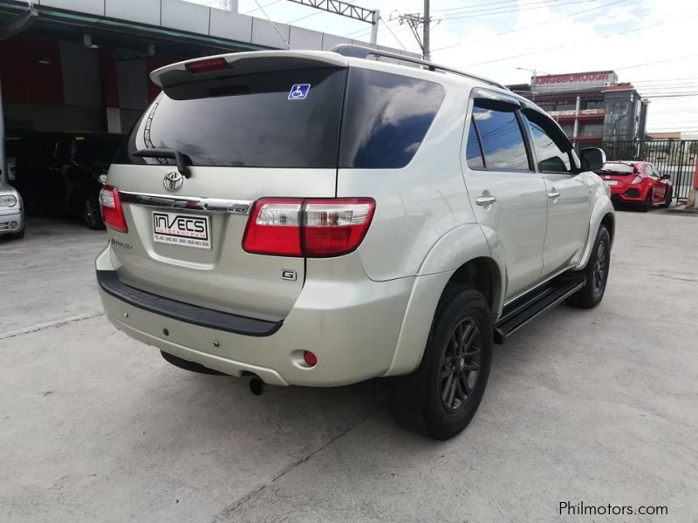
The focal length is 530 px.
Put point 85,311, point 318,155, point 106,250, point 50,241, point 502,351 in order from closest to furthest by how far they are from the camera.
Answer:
point 318,155 < point 106,250 < point 502,351 < point 85,311 < point 50,241

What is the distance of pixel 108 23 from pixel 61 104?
8.46 m

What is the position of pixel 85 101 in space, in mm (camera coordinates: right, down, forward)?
(-8788, -5331, 17719)

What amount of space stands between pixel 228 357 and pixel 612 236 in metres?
4.41

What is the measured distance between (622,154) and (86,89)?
64.6ft

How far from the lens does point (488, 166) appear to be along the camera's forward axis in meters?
2.93

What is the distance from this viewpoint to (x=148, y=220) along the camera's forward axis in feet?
8.32

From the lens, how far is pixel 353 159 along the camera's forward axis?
81.5 inches

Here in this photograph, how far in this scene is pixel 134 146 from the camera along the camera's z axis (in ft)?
8.86

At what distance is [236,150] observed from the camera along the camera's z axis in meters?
2.28

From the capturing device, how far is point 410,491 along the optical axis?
231cm

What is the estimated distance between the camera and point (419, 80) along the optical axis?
2.52m

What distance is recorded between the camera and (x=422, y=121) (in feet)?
8.03

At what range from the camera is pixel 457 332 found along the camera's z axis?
2.64 meters

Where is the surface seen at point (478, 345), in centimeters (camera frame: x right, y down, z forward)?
(69, 45, 283)

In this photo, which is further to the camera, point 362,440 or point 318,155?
point 362,440

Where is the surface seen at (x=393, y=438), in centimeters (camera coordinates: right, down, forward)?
(23, 90, 271)

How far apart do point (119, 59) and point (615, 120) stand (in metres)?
71.1

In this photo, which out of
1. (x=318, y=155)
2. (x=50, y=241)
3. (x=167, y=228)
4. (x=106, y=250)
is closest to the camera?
(x=318, y=155)

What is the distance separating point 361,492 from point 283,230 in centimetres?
119

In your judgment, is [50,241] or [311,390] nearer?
[311,390]

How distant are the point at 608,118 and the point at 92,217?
253 feet

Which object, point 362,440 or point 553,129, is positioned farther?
point 553,129
